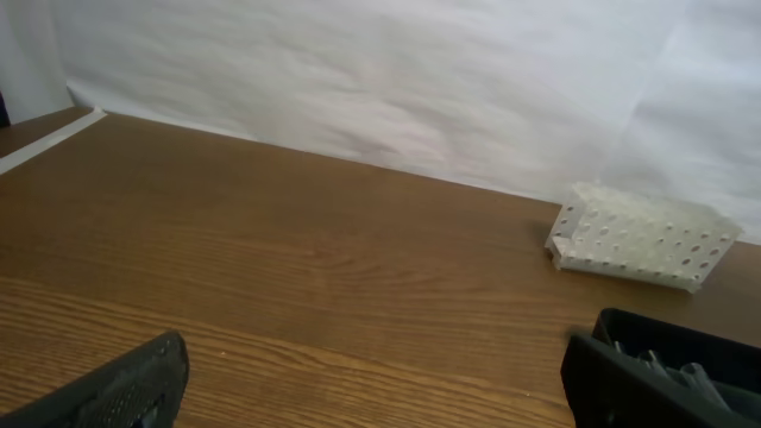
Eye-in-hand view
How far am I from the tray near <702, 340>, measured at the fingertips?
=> 14.8 inches
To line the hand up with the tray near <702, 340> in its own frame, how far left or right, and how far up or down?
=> 10.8 inches right, 6.7 inches down
